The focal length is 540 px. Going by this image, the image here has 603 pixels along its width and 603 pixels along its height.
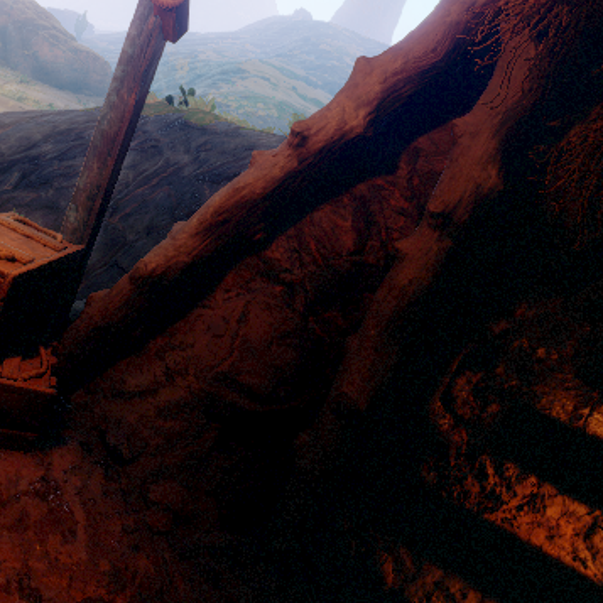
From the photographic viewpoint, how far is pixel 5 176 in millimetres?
6156

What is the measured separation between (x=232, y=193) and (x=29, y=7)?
40.1 m

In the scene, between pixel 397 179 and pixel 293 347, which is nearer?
pixel 397 179

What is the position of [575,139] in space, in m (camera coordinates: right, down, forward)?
(1.41, -0.85, 2.78)

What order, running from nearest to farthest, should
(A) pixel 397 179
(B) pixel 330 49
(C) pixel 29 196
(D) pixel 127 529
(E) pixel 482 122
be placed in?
(E) pixel 482 122
(D) pixel 127 529
(A) pixel 397 179
(C) pixel 29 196
(B) pixel 330 49

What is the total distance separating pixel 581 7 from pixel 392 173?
1534 mm

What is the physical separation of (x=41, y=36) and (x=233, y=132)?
33975 millimetres

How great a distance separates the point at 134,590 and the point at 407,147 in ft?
10.4

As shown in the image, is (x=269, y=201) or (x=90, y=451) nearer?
(x=269, y=201)

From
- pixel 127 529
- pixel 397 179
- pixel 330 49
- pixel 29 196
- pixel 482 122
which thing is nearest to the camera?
pixel 482 122

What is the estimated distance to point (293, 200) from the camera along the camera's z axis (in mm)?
3707

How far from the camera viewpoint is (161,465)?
389 centimetres

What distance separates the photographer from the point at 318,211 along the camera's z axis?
383cm

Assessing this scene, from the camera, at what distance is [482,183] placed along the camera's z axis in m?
3.20

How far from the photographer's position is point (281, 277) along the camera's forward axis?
3.89 meters

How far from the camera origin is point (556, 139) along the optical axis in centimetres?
351

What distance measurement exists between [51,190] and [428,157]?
14.8 ft

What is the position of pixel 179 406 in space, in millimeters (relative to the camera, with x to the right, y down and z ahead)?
(-871, 702, 3979)

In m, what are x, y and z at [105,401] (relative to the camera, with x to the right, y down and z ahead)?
(-1.47, 0.71, 4.16)

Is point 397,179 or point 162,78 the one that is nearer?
point 397,179

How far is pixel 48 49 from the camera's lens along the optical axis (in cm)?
3259

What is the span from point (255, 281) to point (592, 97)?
2.54 metres

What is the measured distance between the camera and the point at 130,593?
10.4ft
